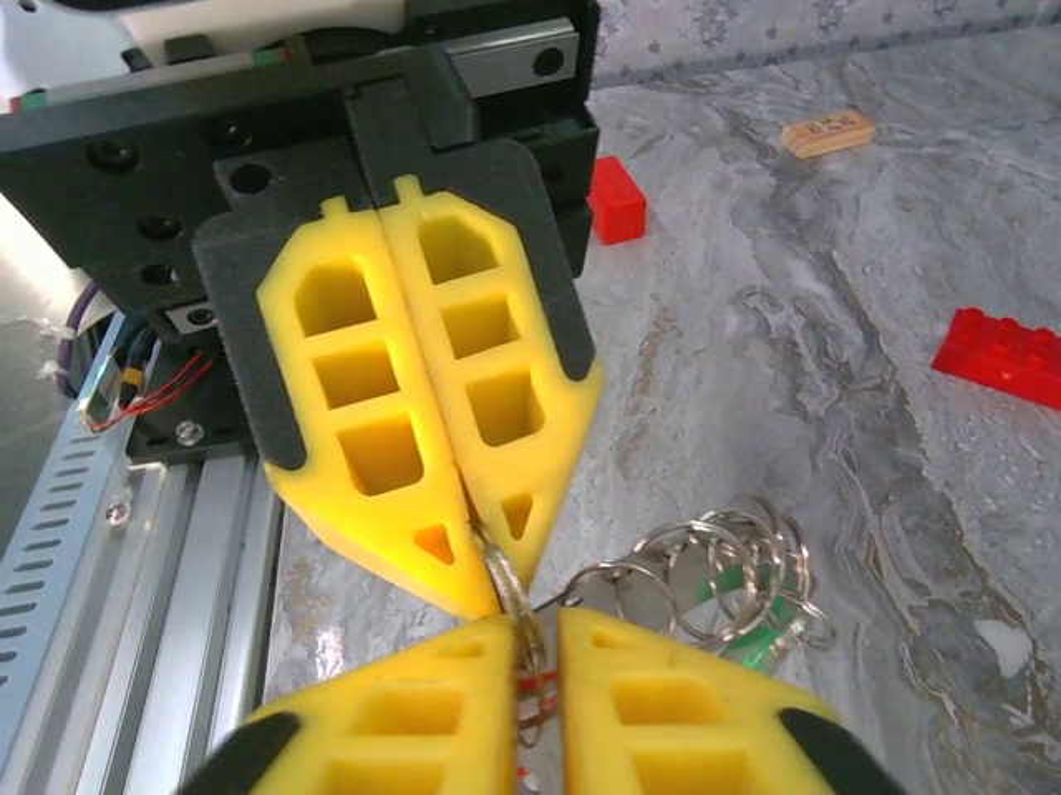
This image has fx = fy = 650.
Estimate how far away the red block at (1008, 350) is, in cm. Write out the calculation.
True size ≈ 3.4 cm
Endpoints: (996, 387), (1017, 323)
Size in pixels = √((1017 − 996)² + (387 − 323)²) = 67 px
Depth = focal length × true size / size in pixels = 650 × 3.4 / 67 = 33.0 cm
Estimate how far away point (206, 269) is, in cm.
9.1
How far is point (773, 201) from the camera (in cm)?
45.3
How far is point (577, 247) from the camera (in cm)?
16.0
